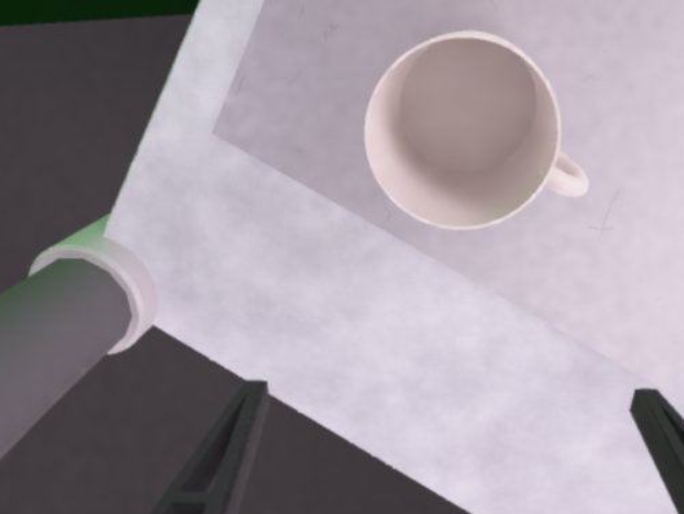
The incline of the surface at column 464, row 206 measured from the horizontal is 88 degrees.
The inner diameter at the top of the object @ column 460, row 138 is 0.087m.
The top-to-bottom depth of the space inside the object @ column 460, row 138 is 0.087m.
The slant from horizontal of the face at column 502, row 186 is 88 degrees.
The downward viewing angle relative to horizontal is 63 degrees.
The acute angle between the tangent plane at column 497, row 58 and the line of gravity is 90 degrees.
